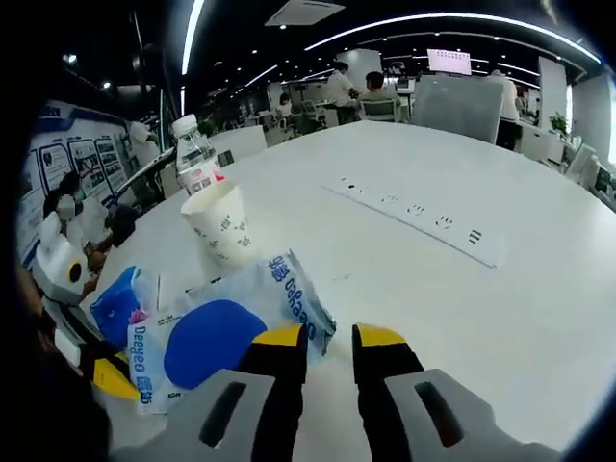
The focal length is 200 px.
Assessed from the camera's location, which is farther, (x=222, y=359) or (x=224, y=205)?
(x=224, y=205)

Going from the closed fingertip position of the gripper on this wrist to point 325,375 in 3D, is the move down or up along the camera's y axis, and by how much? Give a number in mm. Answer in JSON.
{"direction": "down", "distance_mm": 43}

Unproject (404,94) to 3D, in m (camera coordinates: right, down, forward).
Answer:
(1.324, -2.354, 2.621)

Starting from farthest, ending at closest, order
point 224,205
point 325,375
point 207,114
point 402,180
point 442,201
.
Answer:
point 207,114 > point 402,180 > point 442,201 > point 224,205 > point 325,375

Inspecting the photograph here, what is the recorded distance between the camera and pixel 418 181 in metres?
0.312

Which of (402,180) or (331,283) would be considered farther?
(402,180)

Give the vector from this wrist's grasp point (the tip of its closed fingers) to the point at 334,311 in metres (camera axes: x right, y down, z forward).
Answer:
(-0.004, 0.007, 0.033)

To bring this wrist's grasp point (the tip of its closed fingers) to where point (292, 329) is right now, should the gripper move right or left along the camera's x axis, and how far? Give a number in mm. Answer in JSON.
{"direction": "left", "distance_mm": 29}

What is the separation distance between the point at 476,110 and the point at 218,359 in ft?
3.231

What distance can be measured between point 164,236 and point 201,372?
33.4cm

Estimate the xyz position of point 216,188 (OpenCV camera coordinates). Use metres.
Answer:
(-0.132, -0.058, 0.217)

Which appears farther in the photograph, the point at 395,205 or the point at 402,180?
the point at 402,180

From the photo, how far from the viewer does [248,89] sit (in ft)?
14.148

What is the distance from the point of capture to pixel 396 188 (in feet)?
0.994

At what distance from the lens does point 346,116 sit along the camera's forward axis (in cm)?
322.4

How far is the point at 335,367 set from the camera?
0.123 metres

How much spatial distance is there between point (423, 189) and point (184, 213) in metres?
0.325

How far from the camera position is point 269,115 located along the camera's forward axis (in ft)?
14.122

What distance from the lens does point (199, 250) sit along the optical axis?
0.260 meters

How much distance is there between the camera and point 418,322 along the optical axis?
137 mm

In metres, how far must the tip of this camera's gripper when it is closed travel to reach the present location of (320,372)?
0.044

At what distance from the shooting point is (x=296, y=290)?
156mm

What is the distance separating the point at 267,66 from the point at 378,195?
626.2 centimetres

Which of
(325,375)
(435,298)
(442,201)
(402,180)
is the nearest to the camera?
(325,375)

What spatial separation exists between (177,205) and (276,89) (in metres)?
5.748

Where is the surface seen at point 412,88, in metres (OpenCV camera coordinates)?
(1.413, -2.399, 2.447)

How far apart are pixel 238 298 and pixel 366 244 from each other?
14.0 cm
